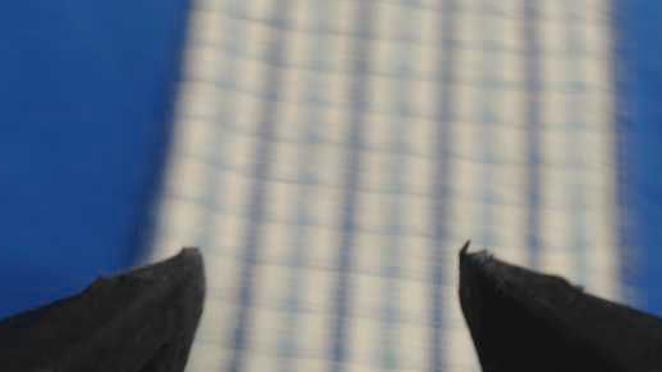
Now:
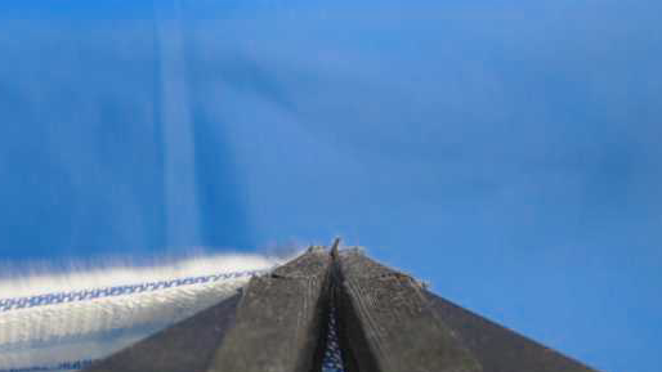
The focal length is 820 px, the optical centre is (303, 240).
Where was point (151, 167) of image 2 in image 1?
out of view
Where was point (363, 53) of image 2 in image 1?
out of view
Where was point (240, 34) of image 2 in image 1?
out of view
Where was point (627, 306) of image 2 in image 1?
out of view
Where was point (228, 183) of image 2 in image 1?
out of view
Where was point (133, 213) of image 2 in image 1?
out of view
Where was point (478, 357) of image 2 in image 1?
on the gripper
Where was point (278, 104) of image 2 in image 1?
out of view
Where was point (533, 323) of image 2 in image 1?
out of view
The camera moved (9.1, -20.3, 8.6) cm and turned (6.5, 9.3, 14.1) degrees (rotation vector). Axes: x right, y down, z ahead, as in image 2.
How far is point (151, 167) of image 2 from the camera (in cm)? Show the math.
In image 1: out of view, so can't triangulate
Estimated depth ~ 29.3 cm
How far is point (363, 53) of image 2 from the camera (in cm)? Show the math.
In image 1: out of view, so can't triangulate
Estimated depth ~ 32.5 cm
